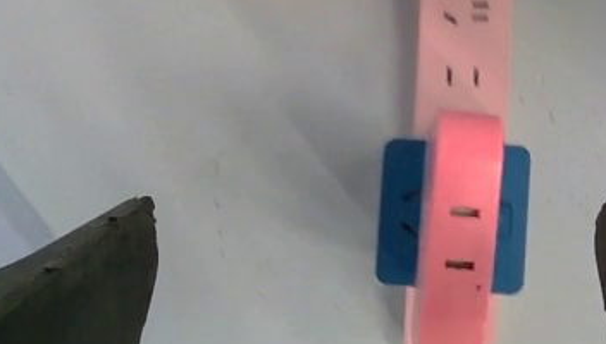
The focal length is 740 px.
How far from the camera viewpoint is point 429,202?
0.614 ft

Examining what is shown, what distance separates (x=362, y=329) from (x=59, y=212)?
177 millimetres

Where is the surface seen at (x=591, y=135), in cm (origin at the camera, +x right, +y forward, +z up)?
(14.5, 35.9, 1.8)

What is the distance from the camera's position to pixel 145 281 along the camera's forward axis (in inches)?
5.87

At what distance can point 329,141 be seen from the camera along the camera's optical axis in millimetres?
389

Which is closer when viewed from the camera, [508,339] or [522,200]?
[522,200]

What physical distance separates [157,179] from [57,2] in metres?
0.115

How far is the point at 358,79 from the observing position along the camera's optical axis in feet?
1.264

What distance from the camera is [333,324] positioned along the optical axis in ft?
1.278

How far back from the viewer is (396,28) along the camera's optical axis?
0.381 meters

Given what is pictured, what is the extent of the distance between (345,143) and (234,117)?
0.200 ft

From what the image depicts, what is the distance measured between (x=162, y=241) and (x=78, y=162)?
65mm

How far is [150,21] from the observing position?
16.17 inches

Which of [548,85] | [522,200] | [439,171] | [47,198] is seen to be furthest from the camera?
[47,198]

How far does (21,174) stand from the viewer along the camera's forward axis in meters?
0.428

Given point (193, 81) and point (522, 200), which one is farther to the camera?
point (193, 81)

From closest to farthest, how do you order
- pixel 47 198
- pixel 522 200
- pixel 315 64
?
pixel 522 200 → pixel 315 64 → pixel 47 198

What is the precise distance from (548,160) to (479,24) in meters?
0.078

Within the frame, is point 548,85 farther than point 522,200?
Yes

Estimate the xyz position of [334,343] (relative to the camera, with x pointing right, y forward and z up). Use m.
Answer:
(0.018, 0.389, -0.088)

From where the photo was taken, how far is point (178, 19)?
0.407 metres

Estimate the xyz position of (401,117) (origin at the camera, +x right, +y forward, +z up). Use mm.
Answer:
(52, 381, 28)

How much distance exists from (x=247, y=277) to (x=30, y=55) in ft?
0.570
